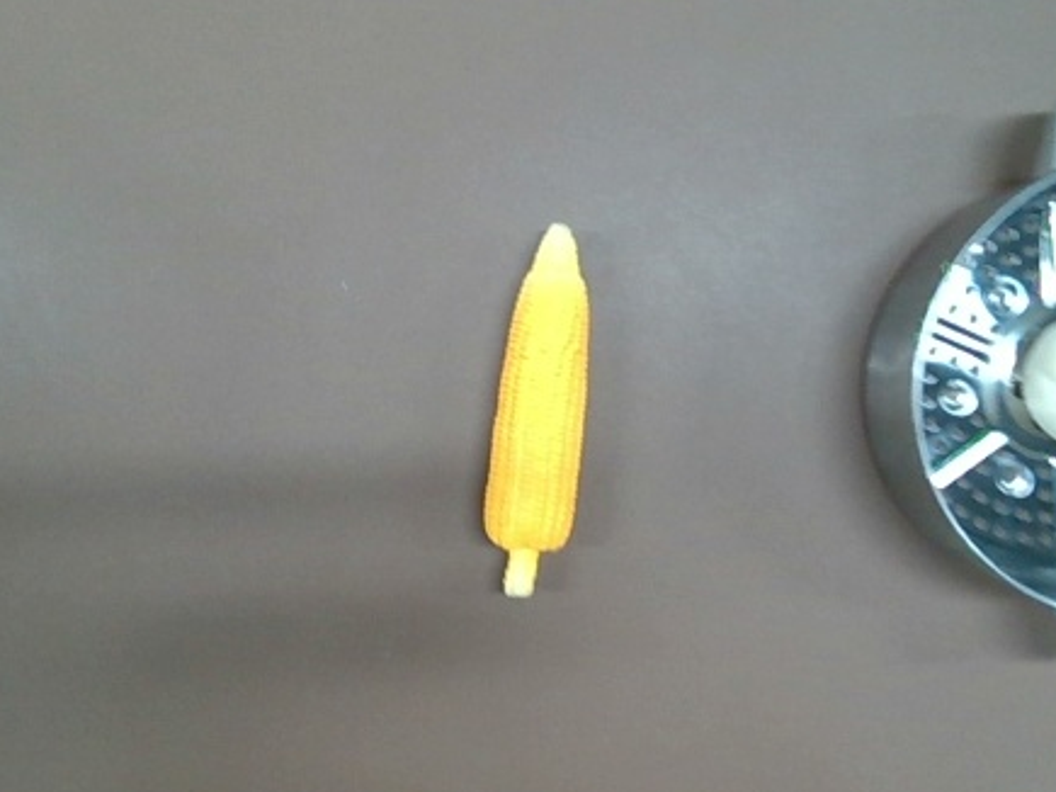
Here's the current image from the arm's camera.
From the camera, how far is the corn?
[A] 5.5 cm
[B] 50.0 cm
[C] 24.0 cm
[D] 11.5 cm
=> B
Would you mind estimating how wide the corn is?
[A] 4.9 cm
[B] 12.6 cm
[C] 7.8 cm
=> A
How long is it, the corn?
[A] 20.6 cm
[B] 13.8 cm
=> A
